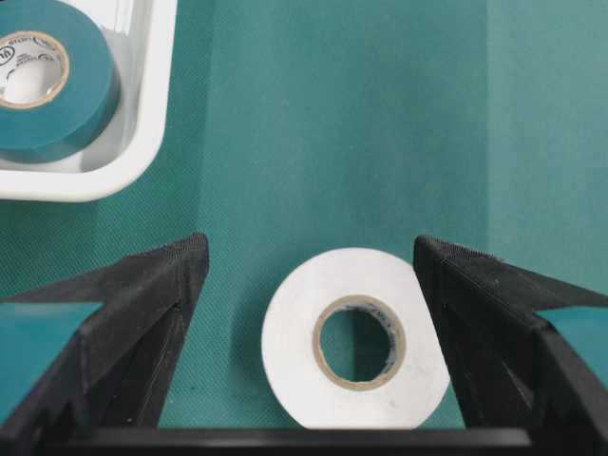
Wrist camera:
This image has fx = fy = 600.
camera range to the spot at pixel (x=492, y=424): 11.9 cm.
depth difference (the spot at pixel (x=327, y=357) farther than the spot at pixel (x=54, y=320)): 15.2 cm.
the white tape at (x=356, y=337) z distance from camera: 25.4 cm.
